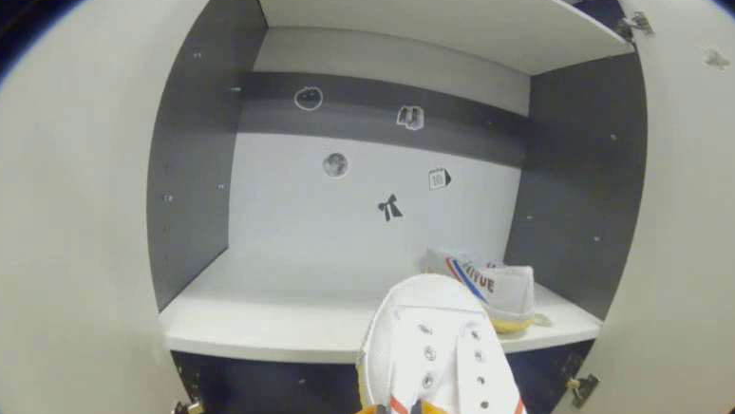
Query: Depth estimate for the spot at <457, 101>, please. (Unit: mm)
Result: It's about 503 millimeters away.
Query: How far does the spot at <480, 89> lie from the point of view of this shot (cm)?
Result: Maybe 51.1 centimeters.
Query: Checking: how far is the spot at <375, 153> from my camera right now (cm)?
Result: It's roughly 49.9 centimeters from the lens.
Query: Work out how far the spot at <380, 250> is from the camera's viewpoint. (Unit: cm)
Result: About 52.4 centimeters from the camera.
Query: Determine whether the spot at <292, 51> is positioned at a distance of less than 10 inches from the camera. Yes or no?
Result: No.
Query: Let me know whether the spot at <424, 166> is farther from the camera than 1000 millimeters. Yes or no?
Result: No.
